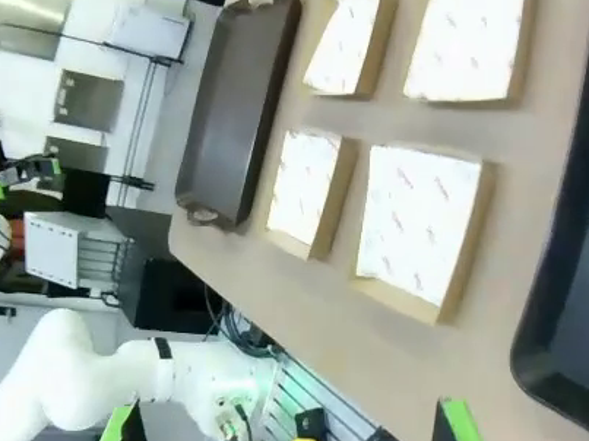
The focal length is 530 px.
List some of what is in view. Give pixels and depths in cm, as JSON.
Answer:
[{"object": "brown tray", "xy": [234, 94], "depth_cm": 88.2}]

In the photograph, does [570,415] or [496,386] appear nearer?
[570,415]

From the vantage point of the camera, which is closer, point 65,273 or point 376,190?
point 376,190

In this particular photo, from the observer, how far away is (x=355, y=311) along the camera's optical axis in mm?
547

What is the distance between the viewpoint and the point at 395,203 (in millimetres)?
506

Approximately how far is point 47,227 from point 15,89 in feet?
7.523

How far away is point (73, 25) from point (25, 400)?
3.635 meters

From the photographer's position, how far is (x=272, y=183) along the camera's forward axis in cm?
73.6

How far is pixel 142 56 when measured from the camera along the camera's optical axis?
3.960 metres

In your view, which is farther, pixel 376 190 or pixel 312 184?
pixel 312 184

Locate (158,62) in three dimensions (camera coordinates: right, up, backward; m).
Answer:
(-1.068, 1.277, -4.024)

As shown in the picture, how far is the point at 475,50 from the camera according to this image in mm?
461

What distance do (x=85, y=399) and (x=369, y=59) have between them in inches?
25.67

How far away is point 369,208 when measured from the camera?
0.513 meters

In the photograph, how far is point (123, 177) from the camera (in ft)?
13.517

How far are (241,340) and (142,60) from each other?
3538 millimetres

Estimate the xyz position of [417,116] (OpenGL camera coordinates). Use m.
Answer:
(0.122, 0.105, -0.516)

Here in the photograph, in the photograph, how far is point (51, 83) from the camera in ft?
12.090
